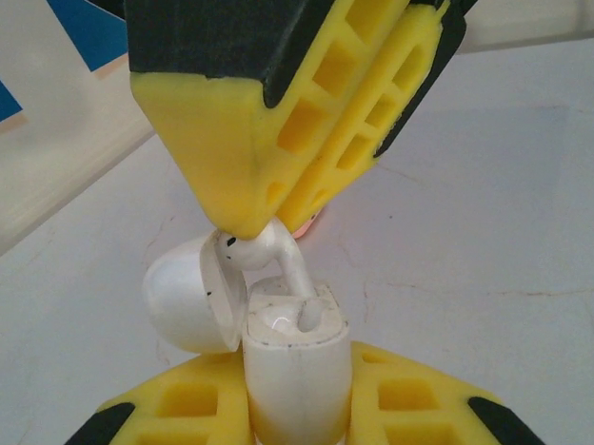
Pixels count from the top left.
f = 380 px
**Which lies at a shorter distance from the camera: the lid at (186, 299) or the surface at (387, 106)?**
lid at (186, 299)

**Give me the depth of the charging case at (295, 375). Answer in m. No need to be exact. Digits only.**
0.06

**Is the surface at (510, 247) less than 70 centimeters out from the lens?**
yes

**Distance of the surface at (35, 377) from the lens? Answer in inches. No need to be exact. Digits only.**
12

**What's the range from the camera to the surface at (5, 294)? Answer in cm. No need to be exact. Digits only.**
41

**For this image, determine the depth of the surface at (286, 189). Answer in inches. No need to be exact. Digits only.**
3

